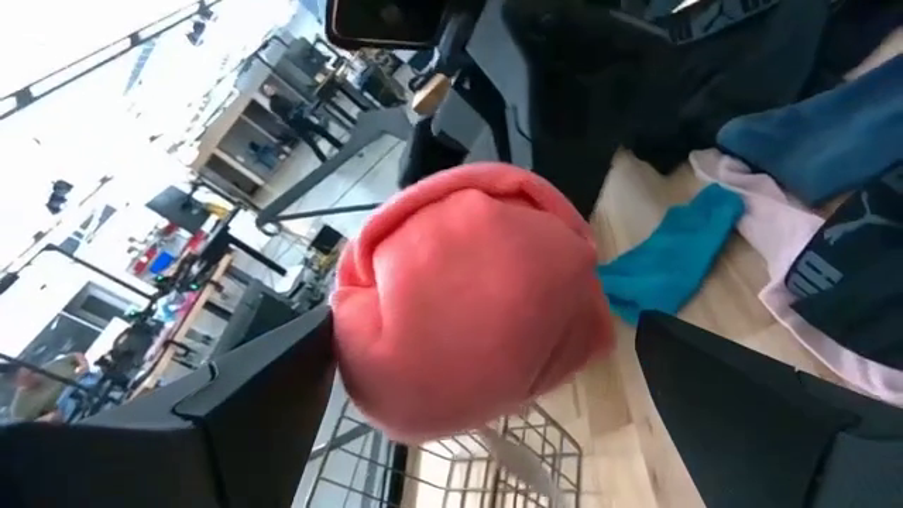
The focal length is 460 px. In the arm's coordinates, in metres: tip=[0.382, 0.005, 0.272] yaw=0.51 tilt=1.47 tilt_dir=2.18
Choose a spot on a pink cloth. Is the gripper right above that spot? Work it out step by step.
Pink cloth: pixel (473, 288)
Going straight down, the gripper lands at: (497, 338)
Gap right in the picture: about 0.008 m, ignoring height (the point only appears left of the landing spot because of the viewpoint)
Gap up in the picture: about -0.008 m, ignoring height (the point only appears above the landing spot because of the viewpoint)
Picture right, in the arm's axes = (cos(yaw), sin(yaw)) = (cos(0.51), sin(0.51)) = (0.873, 0.488)
Picture up, in the arm's axes = (-sin(yaw), cos(yaw)) = (-0.488, 0.873)
Move = gap right * picture right + gap up * picture up = 0.008 * (0.873, 0.488) + (-0.008) * (-0.488, 0.873) = (0.011, -0.003) m
New position = tip + move = (0.382, 0.005) + (0.011, -0.003) = (0.393, 0.002) m
Distance to move = sqrt(0.011^2 + (-0.003)^2) = 0.011 m
Lined up (within 0.02 m)? 0.011 < 0.02, so yes
